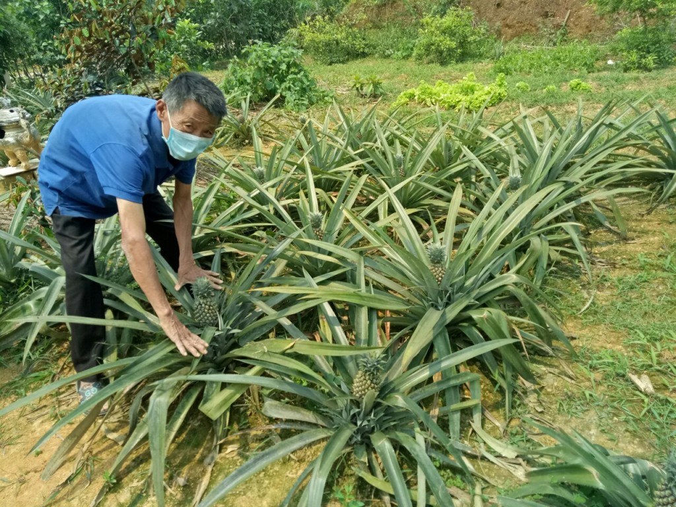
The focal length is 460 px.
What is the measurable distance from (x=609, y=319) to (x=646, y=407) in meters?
0.62

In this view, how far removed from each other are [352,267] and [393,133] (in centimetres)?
187

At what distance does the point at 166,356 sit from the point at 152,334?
0.59 m

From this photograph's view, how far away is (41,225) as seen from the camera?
129 inches

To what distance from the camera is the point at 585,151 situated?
353 cm

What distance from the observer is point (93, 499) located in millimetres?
1793

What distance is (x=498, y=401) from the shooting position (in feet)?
6.98

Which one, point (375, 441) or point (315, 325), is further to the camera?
point (315, 325)

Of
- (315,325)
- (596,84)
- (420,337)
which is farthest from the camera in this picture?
(596,84)

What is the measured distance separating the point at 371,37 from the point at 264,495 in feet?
36.0

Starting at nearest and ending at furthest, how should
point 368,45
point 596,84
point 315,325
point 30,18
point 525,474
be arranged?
point 525,474 → point 315,325 → point 596,84 → point 30,18 → point 368,45

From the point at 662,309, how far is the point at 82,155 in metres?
3.03

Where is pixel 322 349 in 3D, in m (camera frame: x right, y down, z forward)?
(-0.06, 0.37, 1.79)

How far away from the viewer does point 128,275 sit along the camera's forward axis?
8.80 feet

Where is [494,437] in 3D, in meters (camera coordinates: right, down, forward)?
(0.66, 0.77, 1.94)

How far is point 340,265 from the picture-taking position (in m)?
2.64

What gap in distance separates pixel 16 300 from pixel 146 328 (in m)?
1.32

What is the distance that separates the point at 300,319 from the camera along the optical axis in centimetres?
257

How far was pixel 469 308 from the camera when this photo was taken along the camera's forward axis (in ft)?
7.54

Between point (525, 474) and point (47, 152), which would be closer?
point (525, 474)

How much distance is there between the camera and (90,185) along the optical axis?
203 centimetres

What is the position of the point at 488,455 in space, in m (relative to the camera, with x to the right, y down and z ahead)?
(0.60, 0.80, 1.83)

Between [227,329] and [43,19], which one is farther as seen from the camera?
[43,19]
